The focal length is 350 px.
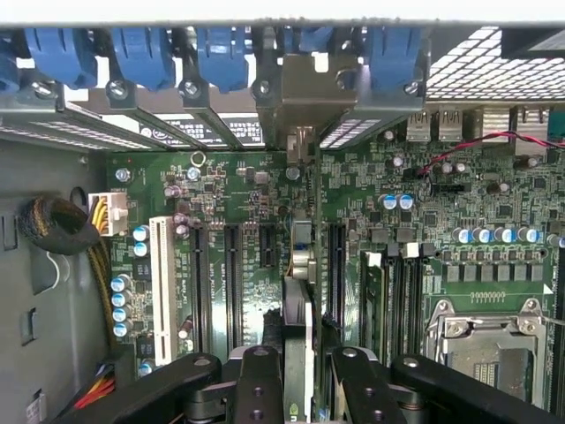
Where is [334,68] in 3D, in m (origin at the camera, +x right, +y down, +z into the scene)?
(0.014, -0.041, 0.095)

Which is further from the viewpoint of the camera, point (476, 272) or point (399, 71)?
point (476, 272)

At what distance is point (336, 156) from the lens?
0.676 feet

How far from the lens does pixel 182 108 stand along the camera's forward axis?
10.7cm

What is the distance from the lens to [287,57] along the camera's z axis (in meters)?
0.09

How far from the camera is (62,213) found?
0.16 metres

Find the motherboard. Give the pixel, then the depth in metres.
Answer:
(238,189), 0.207 metres

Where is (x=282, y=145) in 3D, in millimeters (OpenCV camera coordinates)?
(1, -38, 188)

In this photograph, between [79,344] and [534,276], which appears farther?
[534,276]

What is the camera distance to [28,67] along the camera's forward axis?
0.09 metres

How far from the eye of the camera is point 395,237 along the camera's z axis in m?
0.21

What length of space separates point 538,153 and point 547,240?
0.07 meters

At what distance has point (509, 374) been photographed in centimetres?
21.6

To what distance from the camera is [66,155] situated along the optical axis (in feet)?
0.58

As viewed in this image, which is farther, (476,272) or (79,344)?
(476,272)

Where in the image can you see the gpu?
[297,265]

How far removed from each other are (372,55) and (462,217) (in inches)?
6.26

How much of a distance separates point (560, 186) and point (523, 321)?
8.5cm

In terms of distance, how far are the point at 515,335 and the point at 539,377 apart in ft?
0.11
